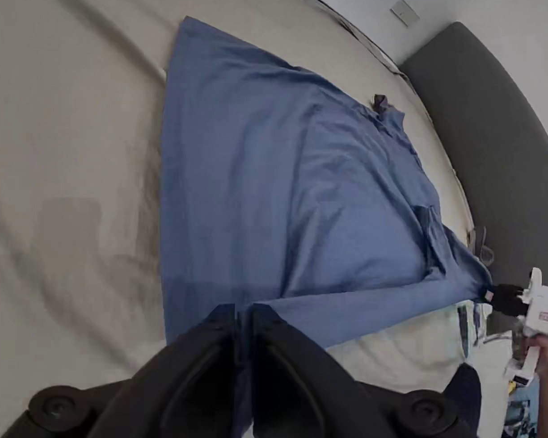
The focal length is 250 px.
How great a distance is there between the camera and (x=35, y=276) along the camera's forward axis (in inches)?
4.70

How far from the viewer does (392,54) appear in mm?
1197

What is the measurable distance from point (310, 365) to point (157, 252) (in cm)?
15.1

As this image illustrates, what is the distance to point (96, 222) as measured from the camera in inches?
6.27

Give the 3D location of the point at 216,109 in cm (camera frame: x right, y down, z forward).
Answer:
(-6.3, -12.3, 26.0)

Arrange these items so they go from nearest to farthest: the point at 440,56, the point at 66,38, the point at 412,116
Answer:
the point at 66,38 → the point at 412,116 → the point at 440,56

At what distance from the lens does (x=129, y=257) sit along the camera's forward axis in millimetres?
168

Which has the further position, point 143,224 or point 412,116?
point 412,116

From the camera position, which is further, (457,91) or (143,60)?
(457,91)

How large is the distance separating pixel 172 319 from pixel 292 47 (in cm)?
53.7

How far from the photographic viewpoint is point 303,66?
44.3cm

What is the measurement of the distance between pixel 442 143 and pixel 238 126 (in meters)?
1.19

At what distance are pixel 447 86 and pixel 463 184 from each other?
52.1 centimetres

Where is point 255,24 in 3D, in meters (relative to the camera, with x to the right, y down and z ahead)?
(-0.026, -0.391, 0.411)

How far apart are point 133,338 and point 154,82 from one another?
251mm

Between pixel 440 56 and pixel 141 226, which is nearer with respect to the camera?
pixel 141 226

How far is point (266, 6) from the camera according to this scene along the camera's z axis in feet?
1.61

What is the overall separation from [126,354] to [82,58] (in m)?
0.29

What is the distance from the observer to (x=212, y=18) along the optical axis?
33.6 centimetres

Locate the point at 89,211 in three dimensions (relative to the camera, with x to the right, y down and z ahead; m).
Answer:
(-0.139, -0.003, 0.158)

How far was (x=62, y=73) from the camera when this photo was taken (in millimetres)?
163

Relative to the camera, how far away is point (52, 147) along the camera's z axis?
0.486 ft

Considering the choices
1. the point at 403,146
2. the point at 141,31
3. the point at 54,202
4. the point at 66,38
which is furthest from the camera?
the point at 403,146
